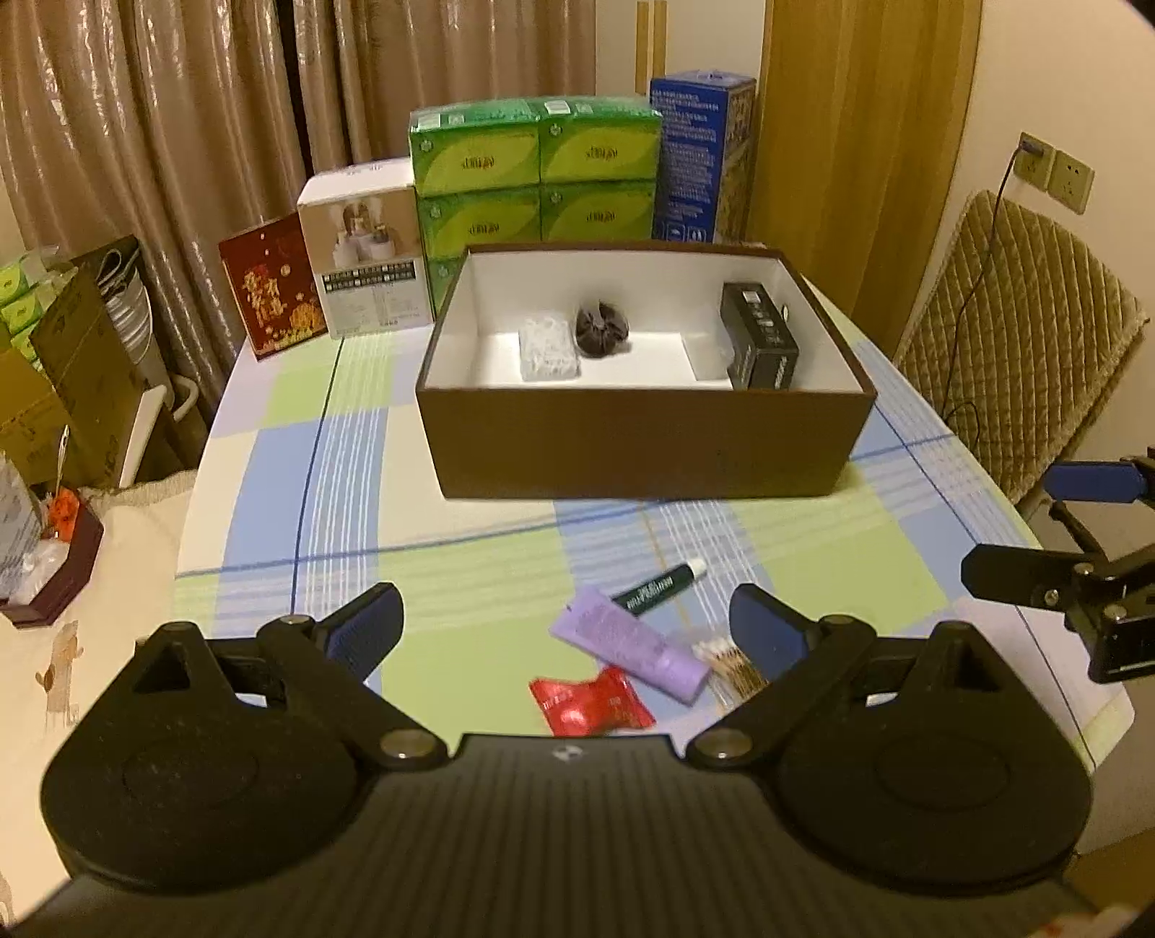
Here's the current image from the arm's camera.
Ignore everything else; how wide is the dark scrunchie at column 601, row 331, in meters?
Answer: roughly 0.057 meters
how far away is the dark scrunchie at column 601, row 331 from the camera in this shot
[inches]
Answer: roughly 22.3 inches
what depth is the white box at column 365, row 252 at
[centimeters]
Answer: roughly 53.4 centimeters
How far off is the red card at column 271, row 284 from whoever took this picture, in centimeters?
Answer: roughly 52.4 centimeters
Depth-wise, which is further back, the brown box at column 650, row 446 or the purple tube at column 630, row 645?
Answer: the brown box
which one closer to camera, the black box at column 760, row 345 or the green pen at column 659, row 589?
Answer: the green pen
